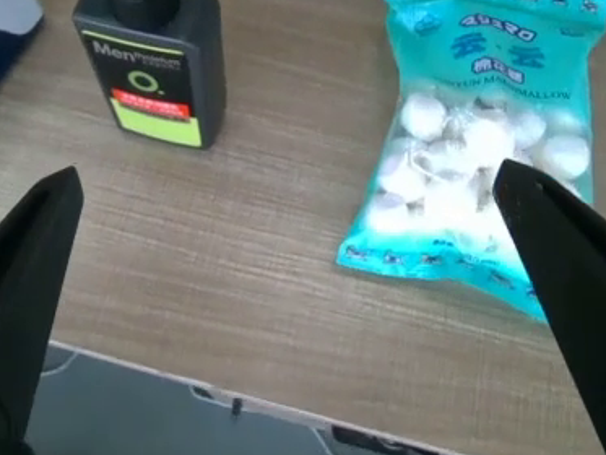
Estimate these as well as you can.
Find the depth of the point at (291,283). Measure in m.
Roughly 0.316 m from the viewpoint.
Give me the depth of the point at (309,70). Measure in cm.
Looks like 37.6 cm.
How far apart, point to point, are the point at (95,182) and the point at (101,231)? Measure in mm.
Approximately 33 mm.
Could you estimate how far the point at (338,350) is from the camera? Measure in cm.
That's 30.6 cm.
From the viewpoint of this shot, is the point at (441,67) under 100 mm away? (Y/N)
N
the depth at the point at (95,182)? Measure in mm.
Roughly 321 mm.
